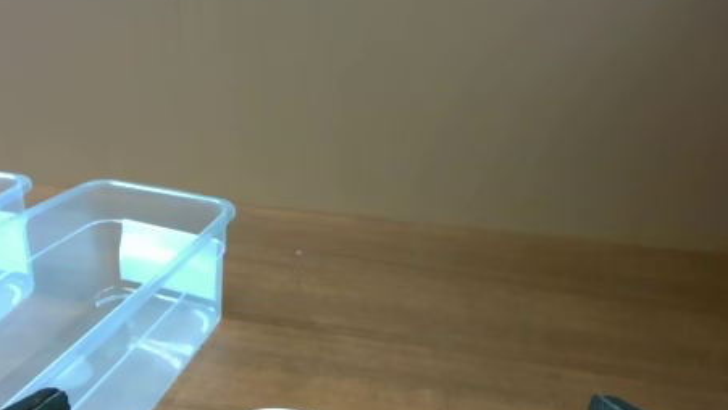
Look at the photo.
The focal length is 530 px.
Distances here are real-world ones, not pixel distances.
pixel (x=476, y=31) to pixel (x=323, y=134) straight line	194 mm
further back: pixel (x=323, y=134) or pixel (x=2, y=388)	Pixel (x=323, y=134)
depth reading for pixel (x=123, y=405)	282 mm
